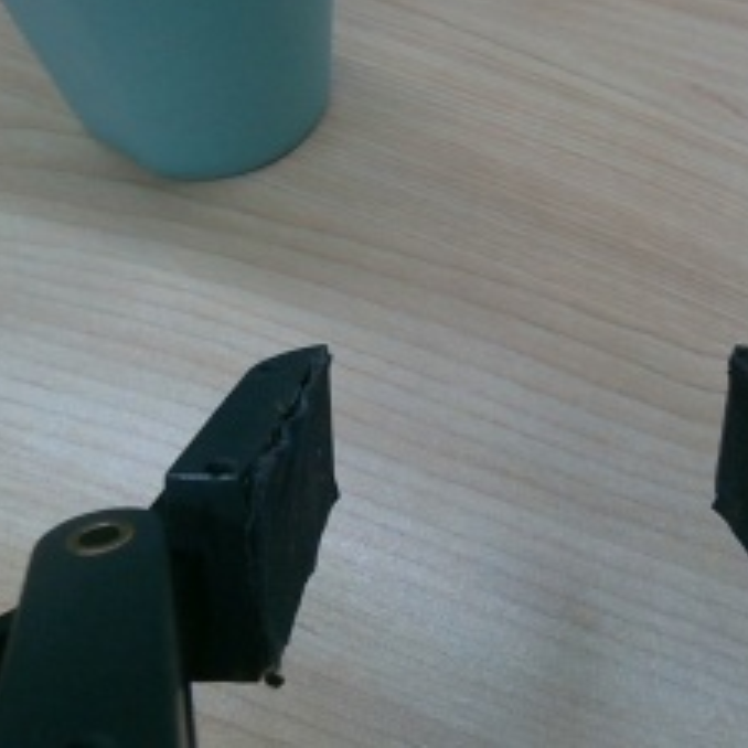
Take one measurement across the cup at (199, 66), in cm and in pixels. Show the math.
Actual size ≈ 6.8 cm
Edge pixels: (44, 66), (329, 66)
Size in pixels = 329 - 44 = 285 px
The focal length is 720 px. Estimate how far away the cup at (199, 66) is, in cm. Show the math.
Distance = focal length · actual size / size in pixels = 720 · 6.8 / 285 = 17.2 cm
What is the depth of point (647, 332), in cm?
17.7
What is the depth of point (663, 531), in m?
0.15
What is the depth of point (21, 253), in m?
0.18
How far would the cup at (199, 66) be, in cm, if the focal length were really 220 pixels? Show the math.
Distance = focal length · actual size / size in pixels = 220 · 6.8 / 285 = 5.2 cm
